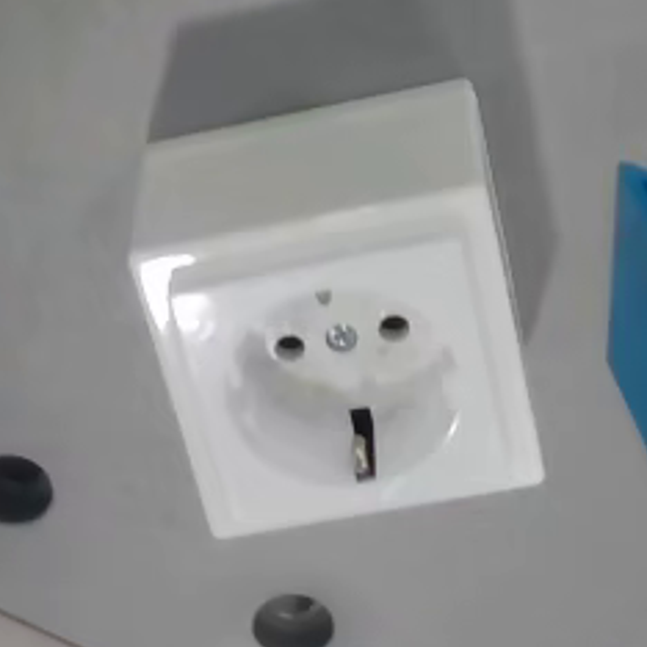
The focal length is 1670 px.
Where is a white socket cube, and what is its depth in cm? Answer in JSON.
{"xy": [316, 255], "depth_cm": 27.5}
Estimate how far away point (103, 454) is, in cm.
35.4
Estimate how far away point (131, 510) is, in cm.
36.0
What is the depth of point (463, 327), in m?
0.28
